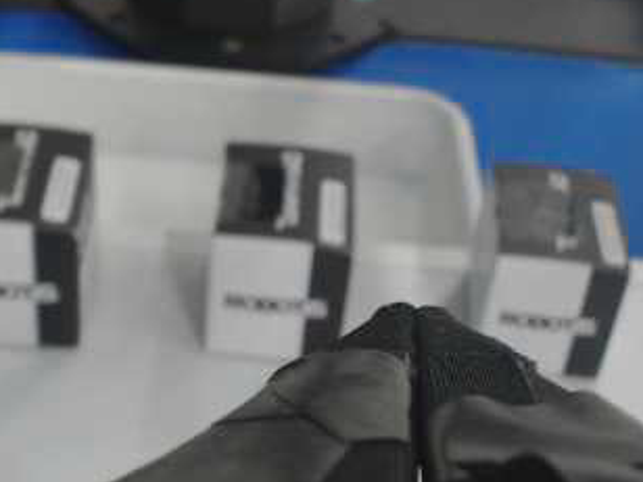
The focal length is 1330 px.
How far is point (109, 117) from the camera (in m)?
0.67
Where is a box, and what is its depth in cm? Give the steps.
Location: (550, 272)
Opposite edges: (496, 269), (628, 273)
Size in the image = √((628 − 496)² + (273 − 269)²) = 132 px
Actual size ≈ 4.6 cm
Distance = focal length × actual size ÷ size in the image = 1330 × 4.6 ÷ 132 = 46.3 cm
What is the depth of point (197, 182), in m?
0.66
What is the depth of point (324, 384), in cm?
12.4
